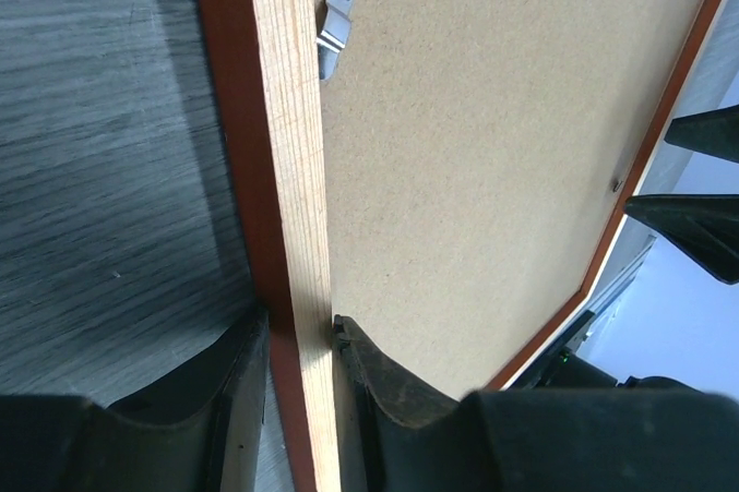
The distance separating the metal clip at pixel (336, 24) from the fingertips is 8.5 cm.
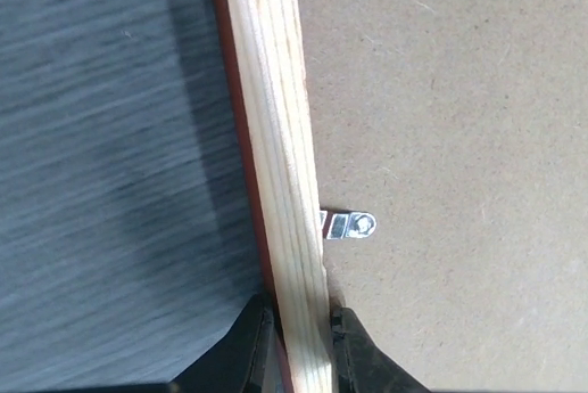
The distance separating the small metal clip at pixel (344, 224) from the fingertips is 3.0 cm.
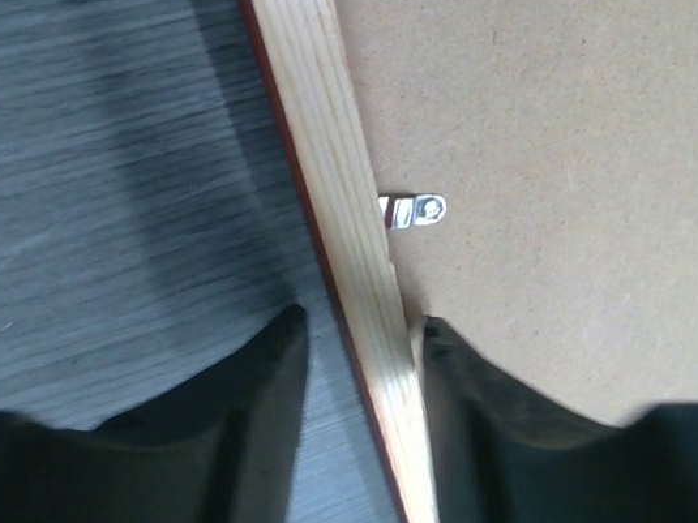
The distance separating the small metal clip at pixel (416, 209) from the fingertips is 3.4 cm.
